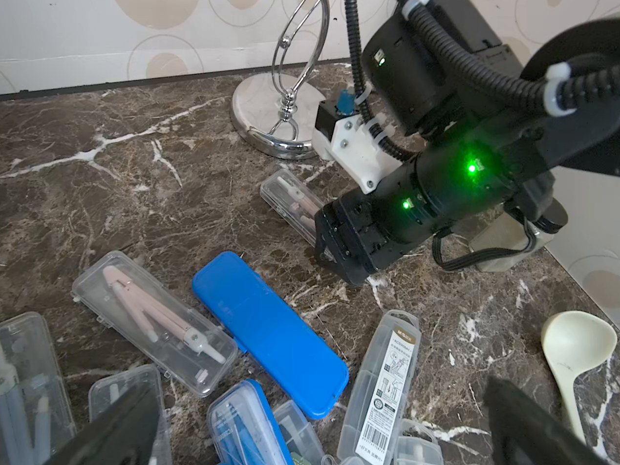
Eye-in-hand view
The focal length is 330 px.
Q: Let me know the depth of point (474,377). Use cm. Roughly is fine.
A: 34 cm.
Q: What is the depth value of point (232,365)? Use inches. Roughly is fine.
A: 11 in.
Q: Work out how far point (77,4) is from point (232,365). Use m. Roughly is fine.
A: 0.40 m.
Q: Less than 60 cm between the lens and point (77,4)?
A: Yep.
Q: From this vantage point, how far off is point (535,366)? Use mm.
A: 363 mm.
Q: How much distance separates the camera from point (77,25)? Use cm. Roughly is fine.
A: 37 cm.
